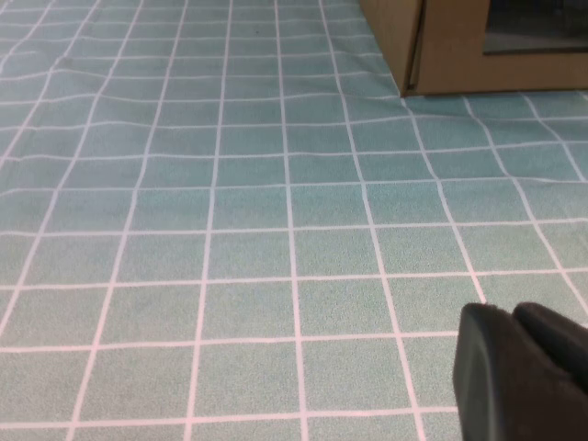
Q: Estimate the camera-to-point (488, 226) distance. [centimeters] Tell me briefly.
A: I'd estimate 33.3 centimeters.
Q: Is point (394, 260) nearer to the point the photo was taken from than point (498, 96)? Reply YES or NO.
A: YES.
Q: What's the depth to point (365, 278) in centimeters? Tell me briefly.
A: 30.1 centimeters from the camera.
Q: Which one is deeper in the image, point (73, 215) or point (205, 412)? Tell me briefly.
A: The farther one is point (73, 215).
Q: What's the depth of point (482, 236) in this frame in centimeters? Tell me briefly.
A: Approximately 32.6 centimeters.
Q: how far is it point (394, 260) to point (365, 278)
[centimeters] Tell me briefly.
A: I get 2.3 centimeters.
